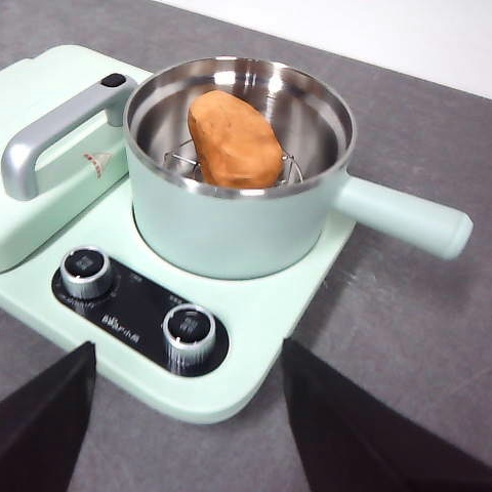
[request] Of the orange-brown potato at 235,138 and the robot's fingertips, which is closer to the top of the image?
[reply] The orange-brown potato at 235,138 is nearer the top of the image than the robot's fingertips.
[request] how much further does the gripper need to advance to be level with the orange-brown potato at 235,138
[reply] 21.1 cm from the fingertips.
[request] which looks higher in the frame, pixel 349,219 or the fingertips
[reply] In the frame, pixel 349,219 appears higher than the fingertips.
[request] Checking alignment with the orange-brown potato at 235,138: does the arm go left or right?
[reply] Looks like right.
